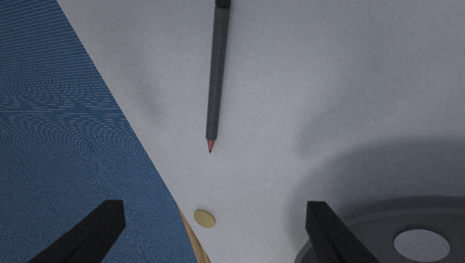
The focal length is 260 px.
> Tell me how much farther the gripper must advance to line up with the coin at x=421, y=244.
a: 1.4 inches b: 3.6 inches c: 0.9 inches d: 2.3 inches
c
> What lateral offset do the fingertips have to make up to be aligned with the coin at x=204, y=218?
left by 0.6 inches
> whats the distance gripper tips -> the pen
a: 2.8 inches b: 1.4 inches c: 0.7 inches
a
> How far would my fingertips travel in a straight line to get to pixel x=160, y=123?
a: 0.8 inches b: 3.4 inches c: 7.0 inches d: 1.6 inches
b
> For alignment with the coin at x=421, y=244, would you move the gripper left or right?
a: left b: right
b
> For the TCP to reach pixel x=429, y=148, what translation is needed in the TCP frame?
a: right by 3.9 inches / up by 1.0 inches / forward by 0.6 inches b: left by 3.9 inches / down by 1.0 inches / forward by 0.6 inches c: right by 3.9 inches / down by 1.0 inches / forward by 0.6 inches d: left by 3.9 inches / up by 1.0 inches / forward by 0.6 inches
a
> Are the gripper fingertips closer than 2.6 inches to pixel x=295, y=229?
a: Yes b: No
b
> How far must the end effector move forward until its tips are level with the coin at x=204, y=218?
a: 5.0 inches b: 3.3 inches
b
